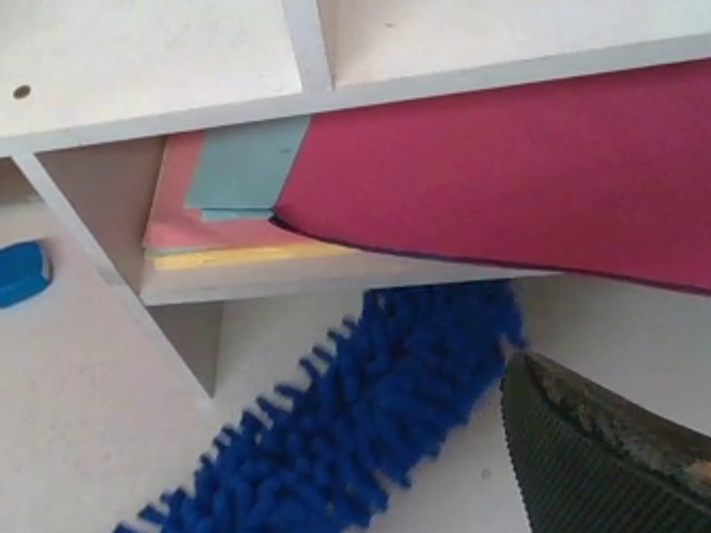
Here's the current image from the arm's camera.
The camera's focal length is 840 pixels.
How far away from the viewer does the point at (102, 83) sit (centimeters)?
33.2 cm
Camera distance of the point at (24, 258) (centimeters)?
60.0 cm
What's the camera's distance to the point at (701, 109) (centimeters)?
41.5 cm
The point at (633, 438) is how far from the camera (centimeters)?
10.7 cm
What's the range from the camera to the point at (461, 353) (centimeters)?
44.6 cm
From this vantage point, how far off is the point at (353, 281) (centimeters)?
41.5 cm
